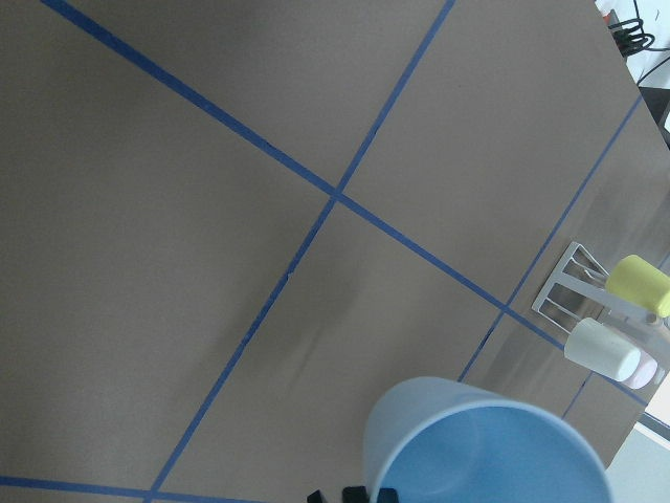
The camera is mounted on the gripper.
1. Does the camera see the spot at <370, 159> from a shorter distance than the spot at <635, 281>?
Yes
2. Does the camera see the spot at <334, 78> from a shorter distance than the spot at <557, 177>?
Yes
3. Does the camera see the spot at <241, 443> from a shorter distance than the spot at <130, 181>?
No
4. please estimate depth for the spot at <375, 124>
Tell me briefly.
That's 0.526 meters.
5. Could you tell me how far apart the spot at <375, 124> and the spot at <241, 443> really are? Tell me briefly.
roughly 0.404 meters
6. how far apart the spot at <334, 78> and the spot at <370, 159>
Tell me briefly.
I'd say 0.098 meters.
